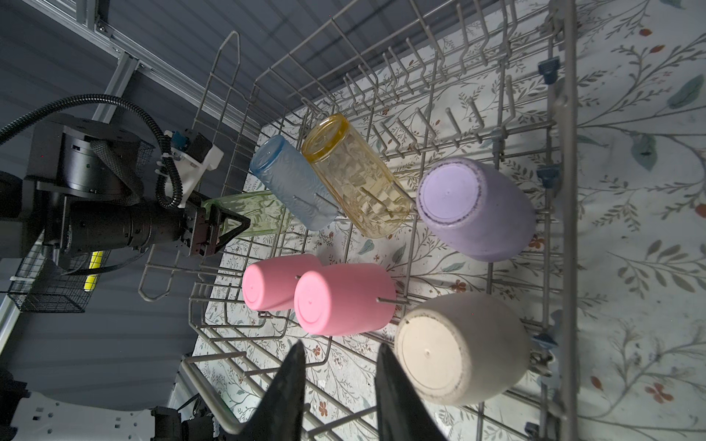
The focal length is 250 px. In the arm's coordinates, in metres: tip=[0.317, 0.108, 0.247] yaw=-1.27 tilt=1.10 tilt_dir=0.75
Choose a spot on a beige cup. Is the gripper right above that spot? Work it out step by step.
Beige cup: at (462, 339)
Where the gripper would land: (343, 357)
Gap right in the image ≈ 0.017 m
Gap up in the image ≈ 0.008 m
Image right, in the arm's axes = (cos(yaw), sin(yaw)) = (cos(-1.27), sin(-1.27)) = (0.296, -0.955)
Image up, in the arm's axes = (-sin(yaw), cos(yaw)) = (0.955, 0.296)
Move = gap right × image right + gap up × image up = 0.017 × (0.296, -0.955) + 0.008 × (0.955, 0.296) = (0.013, -0.014) m
New position = tip + move = (0.317, 0.108) + (0.013, -0.014) = (0.330, 0.094) m
Distance to move = √(0.013² + (-0.014)²) = 0.019 m
Lined up (within 0.02 m)? 0.019 < 0.02, so yes
